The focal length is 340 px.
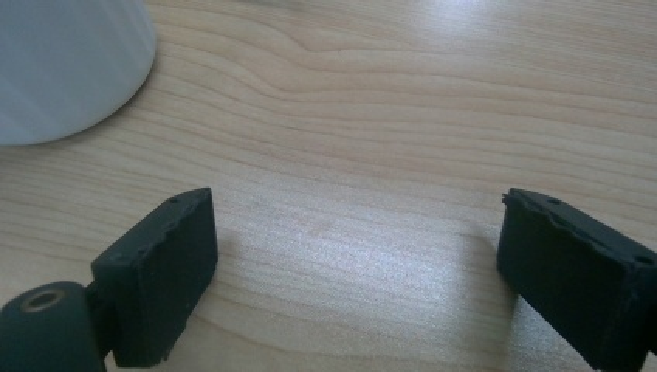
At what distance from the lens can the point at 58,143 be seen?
122mm

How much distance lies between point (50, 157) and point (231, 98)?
0.220 feet

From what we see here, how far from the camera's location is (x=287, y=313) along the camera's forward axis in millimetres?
94

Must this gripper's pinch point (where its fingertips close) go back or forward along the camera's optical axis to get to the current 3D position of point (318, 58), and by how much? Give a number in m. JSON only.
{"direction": "forward", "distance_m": 0.030}

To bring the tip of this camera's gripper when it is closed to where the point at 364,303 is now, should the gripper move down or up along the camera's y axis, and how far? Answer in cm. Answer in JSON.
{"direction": "down", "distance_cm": 2.7}

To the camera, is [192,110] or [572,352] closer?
[572,352]

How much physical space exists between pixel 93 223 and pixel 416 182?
106mm

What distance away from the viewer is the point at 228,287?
0.098 metres

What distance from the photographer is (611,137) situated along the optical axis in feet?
0.403

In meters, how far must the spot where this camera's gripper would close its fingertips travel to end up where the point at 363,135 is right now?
0.027

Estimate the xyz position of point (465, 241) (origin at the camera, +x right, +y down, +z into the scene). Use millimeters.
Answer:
(43, 17, 104)

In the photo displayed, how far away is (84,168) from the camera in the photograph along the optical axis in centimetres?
11.7

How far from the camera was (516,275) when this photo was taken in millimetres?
82

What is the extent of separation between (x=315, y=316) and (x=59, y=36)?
0.108 meters

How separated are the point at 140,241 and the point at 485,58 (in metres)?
0.144

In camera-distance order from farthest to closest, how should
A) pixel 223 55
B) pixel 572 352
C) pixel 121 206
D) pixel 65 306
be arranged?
pixel 223 55, pixel 121 206, pixel 572 352, pixel 65 306

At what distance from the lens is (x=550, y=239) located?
0.070 metres

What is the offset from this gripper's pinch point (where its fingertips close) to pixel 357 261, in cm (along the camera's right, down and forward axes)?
(0.0, 1.6, -1.1)

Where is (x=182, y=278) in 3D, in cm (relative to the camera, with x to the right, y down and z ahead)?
(-3.0, 1.9, 6.9)

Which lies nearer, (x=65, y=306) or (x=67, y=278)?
(x=65, y=306)

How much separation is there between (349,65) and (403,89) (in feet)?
0.081

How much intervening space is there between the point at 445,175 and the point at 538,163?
0.111ft

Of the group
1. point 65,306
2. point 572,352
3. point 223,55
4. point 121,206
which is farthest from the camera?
point 223,55

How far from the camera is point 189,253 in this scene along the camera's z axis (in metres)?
0.073

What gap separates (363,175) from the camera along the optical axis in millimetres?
115

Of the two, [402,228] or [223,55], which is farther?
[223,55]

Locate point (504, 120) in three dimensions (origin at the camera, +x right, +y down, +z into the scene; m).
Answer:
(0.066, -0.025, 0.126)
